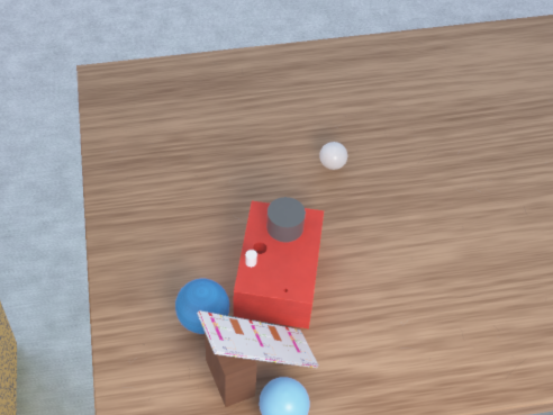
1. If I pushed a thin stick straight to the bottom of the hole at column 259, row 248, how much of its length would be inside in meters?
0.018m.
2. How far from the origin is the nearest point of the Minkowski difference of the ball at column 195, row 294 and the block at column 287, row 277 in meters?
0.005m.
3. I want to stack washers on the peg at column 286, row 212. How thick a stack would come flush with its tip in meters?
0.031m.
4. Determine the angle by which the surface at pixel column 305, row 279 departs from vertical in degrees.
90 deg.
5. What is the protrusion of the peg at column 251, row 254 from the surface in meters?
0.017m.
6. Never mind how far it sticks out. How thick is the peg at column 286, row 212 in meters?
0.048m.
